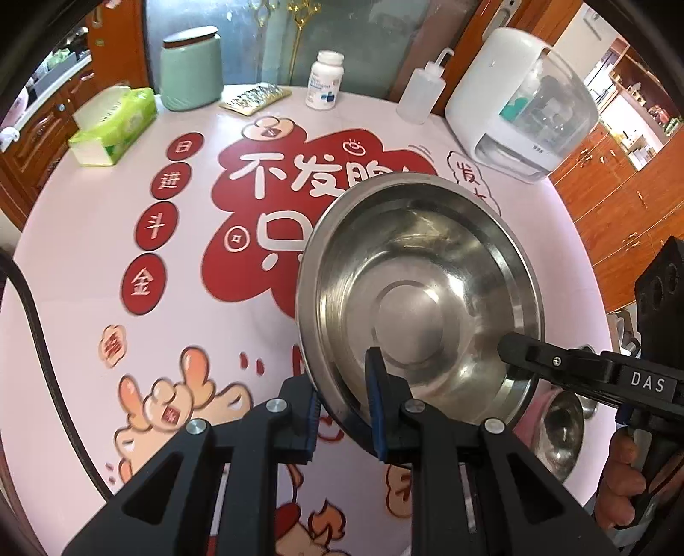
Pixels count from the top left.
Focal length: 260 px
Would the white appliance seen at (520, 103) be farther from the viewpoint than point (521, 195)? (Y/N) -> N.
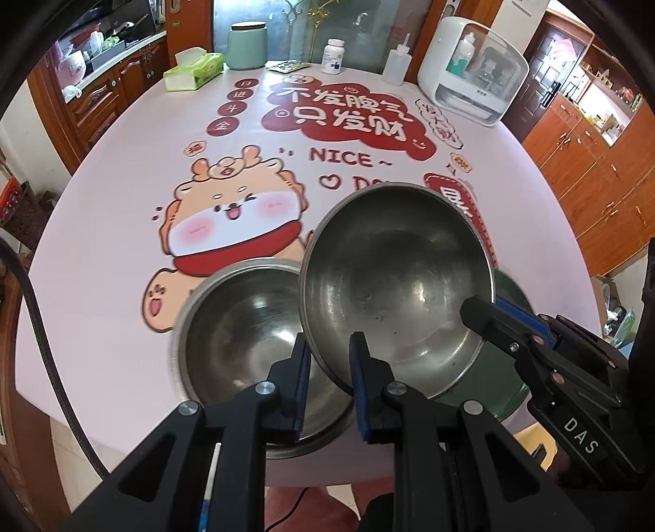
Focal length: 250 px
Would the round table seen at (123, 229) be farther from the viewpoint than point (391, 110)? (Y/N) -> N.
